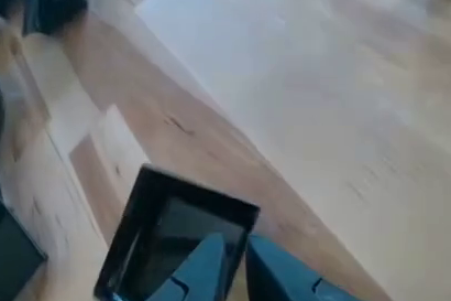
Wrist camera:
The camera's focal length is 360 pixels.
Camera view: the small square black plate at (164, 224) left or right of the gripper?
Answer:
left
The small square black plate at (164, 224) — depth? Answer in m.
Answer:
about 0.151 meters
